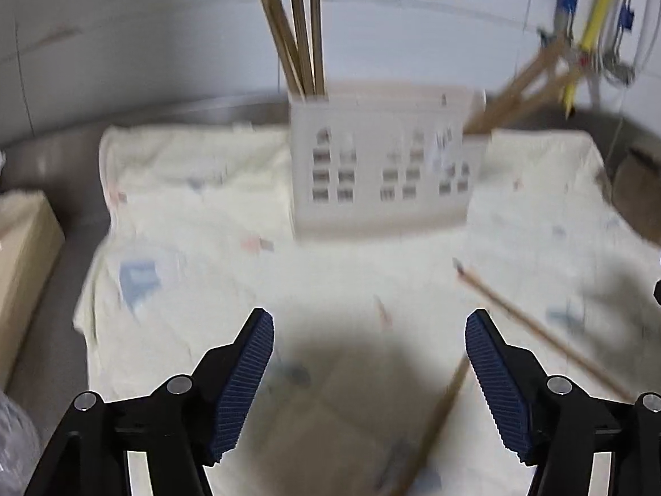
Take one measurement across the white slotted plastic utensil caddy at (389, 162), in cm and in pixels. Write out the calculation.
Physical size ≈ 14.6 cm
Opposite edges: (388, 83), (390, 230)
Size in pixels = √((390 − 388)² + (230 − 83)²) = 147 px
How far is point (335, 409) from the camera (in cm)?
20.7
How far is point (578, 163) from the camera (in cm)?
52.4
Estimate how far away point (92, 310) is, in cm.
21.7
